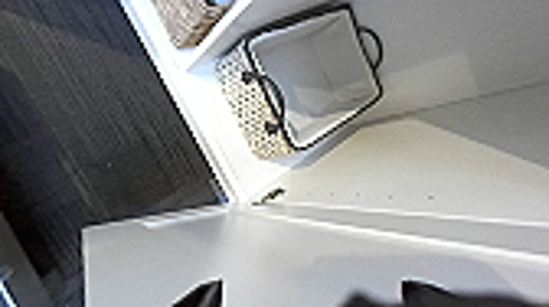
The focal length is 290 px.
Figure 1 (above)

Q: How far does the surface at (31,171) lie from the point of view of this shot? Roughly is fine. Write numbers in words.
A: Six hundred thirty-two millimetres.
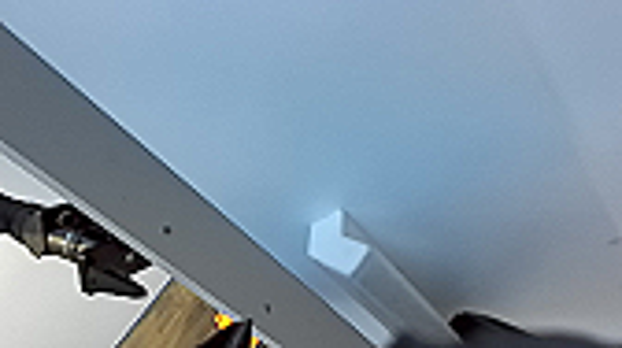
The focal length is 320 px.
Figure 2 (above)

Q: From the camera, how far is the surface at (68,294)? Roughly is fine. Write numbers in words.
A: One thousand eight hundred twenty-seven millimetres.
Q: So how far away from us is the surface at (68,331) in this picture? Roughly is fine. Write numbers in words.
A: One thousand eight hundred nineteen millimetres.
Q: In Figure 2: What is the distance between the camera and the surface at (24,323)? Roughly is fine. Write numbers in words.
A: One thousand seven hundred sixteen millimetres.
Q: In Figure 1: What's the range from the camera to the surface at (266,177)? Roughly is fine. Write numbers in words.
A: Eight hundred forty-eight millimetres.
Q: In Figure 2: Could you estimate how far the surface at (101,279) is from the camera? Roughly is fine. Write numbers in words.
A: Three hundred sixty-five millimetres.
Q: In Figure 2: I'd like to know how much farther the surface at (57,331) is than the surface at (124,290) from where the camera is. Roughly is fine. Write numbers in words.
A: One thousand four hundred twenty-nine millimetres.
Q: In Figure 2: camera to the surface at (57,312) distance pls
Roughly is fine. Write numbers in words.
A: One thousand seven hundred ninety-seven millimetres.
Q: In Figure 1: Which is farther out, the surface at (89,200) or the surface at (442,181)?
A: The surface at (89,200).
